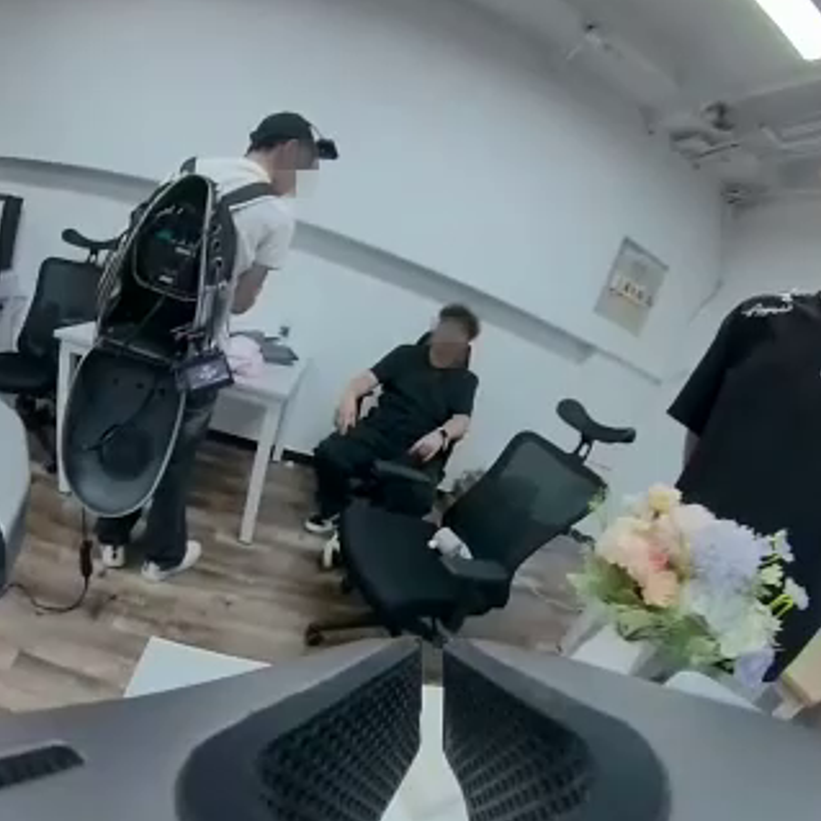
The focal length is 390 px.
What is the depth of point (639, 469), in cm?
271.9
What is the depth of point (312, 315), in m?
2.20
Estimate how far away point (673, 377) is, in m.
2.67
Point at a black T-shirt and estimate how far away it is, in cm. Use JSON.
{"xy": [423, 395], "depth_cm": 197.5}
